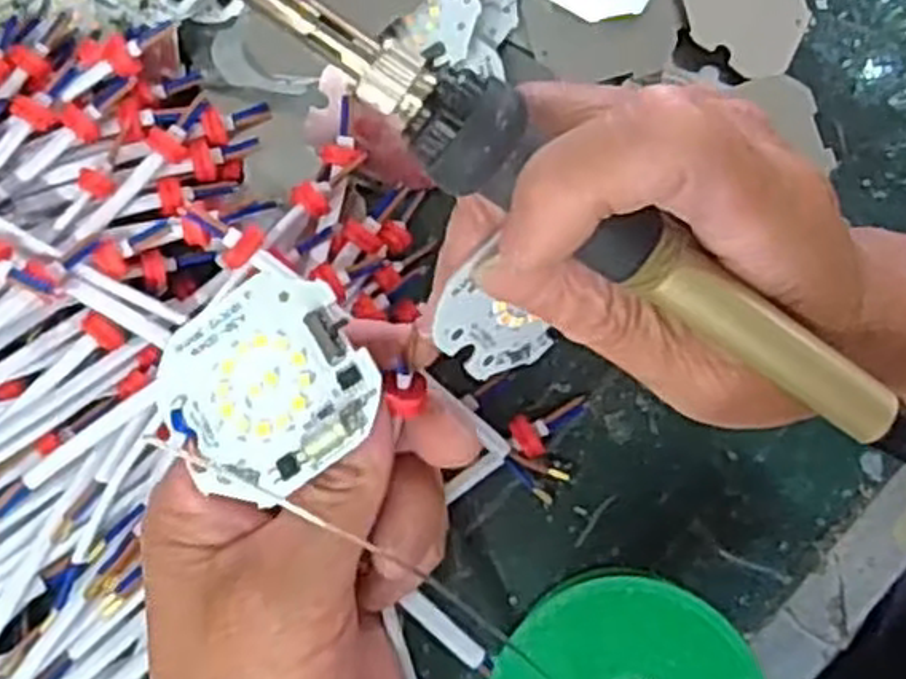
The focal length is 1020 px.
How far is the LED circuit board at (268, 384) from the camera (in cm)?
22.7
